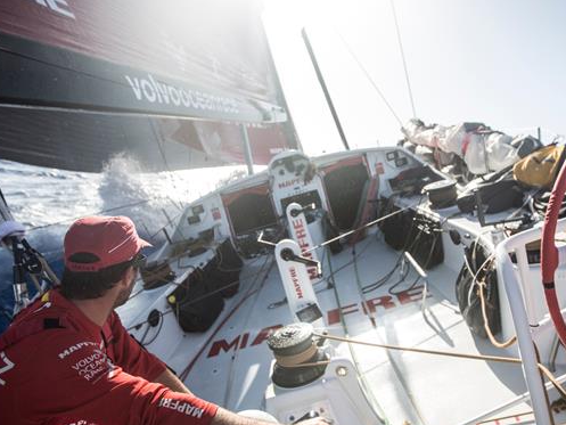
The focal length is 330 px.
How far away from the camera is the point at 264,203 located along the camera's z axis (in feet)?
23.9

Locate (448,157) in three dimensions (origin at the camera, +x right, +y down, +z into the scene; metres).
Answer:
(3.90, -1.26, 7.20)

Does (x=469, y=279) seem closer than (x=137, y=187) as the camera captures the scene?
Yes

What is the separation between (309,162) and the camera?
260 inches

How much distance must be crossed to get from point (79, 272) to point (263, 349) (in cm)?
273

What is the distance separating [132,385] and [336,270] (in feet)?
15.3

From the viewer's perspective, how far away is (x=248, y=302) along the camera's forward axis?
5.33 m

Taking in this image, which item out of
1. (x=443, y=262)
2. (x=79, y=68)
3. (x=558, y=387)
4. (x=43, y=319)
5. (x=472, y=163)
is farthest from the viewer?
(x=472, y=163)

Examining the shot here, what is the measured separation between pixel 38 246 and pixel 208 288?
16.0 ft

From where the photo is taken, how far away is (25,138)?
6.25 meters

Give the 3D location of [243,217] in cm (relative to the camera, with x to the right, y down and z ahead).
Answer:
(-76, 13, 732)

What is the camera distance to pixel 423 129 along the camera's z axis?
8.27 m

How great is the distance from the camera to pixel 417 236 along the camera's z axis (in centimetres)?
476

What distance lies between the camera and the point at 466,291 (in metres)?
2.76

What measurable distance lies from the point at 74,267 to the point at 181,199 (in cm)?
877

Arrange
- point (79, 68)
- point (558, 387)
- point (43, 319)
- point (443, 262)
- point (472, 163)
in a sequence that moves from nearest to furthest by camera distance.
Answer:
point (558, 387) < point (43, 319) < point (79, 68) < point (443, 262) < point (472, 163)

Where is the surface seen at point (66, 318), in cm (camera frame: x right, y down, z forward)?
(-77, 39, 131)

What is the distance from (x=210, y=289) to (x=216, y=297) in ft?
0.68

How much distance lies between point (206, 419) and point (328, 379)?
33.8 inches

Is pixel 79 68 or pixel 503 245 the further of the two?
pixel 79 68

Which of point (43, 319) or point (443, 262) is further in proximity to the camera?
point (443, 262)

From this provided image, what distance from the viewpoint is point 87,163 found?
28.6 feet

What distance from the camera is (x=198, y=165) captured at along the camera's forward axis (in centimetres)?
1093
